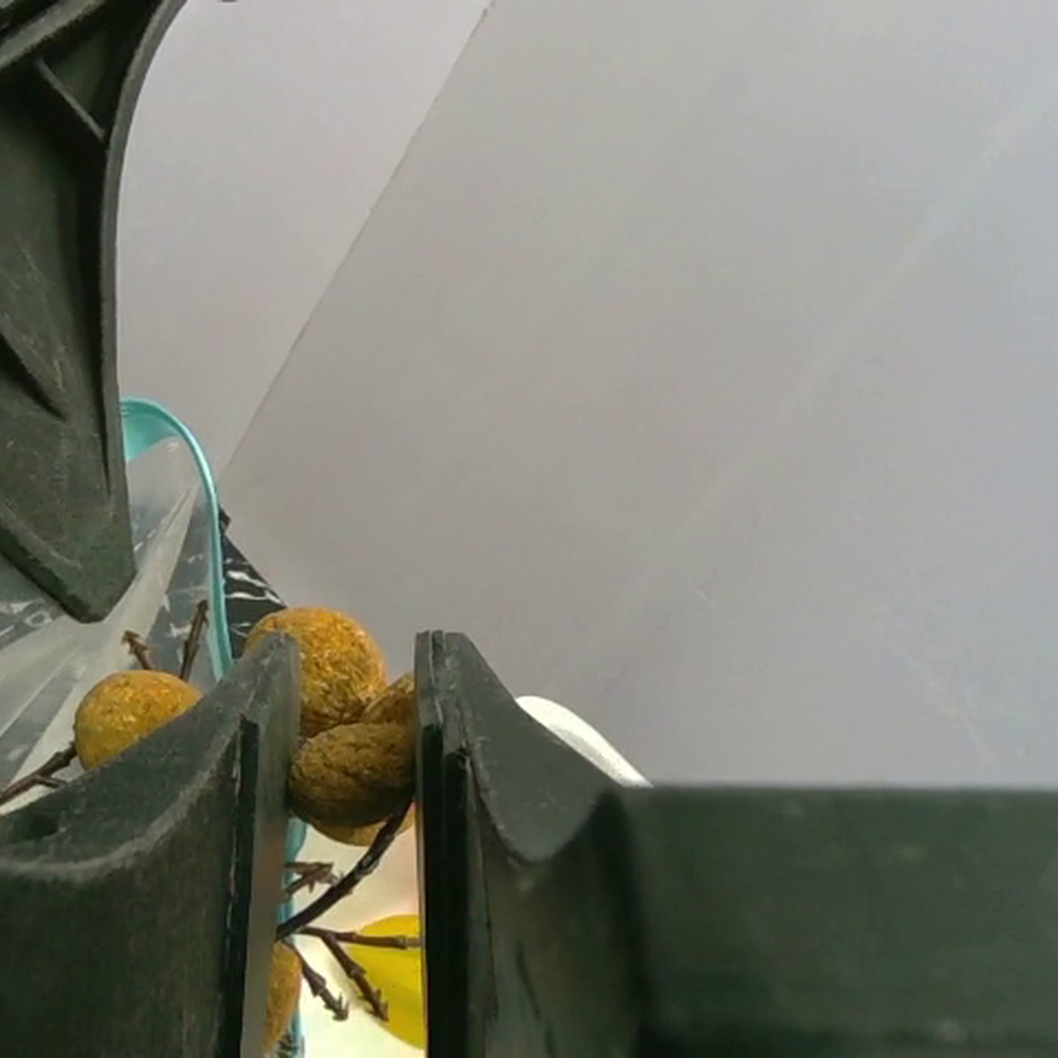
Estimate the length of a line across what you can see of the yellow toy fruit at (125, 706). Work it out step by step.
Real span ≈ 1.8 cm
Opposite edges: (74, 740), (172, 677)
Apparent span = √((172 - 74)² + (740 - 677)²) = 117 px
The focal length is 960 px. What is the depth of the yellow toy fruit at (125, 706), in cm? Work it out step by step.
Distance = focal length · real span / apparent span = 960 · 1.8 / 117 = 14.8 cm
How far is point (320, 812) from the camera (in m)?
0.129
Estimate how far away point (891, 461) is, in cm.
58.9
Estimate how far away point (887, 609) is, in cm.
58.8
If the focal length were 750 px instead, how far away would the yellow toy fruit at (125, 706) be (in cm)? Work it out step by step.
Distance = focal length · real span / apparent span = 750 · 1.8 / 117 = 11.5 cm
